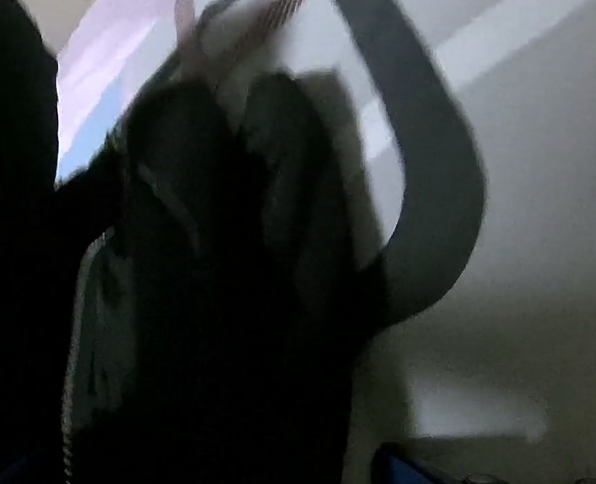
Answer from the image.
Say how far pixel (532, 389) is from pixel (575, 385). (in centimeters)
1.2 centimeters.

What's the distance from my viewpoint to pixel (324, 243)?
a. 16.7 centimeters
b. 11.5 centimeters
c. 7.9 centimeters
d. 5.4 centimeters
a

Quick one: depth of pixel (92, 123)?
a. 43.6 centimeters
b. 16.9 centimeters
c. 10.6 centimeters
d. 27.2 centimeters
a

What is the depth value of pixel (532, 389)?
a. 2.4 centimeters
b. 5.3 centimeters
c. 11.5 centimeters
c

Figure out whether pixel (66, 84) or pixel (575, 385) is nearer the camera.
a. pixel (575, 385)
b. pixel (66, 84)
a

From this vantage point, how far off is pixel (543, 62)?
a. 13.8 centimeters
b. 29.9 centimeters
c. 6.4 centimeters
a

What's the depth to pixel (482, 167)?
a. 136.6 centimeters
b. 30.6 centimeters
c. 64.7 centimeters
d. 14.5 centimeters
d

